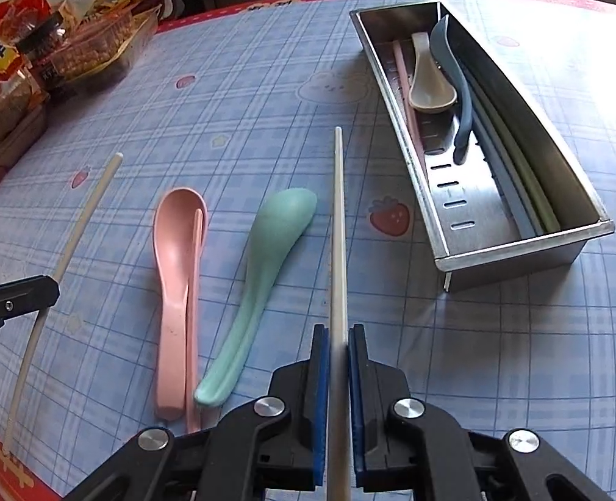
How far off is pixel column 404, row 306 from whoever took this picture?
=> Estimated at 193 mm.
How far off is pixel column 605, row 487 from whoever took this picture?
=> Estimated at 110 mm.
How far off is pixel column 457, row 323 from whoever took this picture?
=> Estimated at 180 mm.
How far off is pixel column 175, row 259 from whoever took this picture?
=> Estimated at 228 mm.
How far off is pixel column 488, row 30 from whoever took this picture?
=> Estimated at 317 mm.
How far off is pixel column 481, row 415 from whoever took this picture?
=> Estimated at 153 mm.
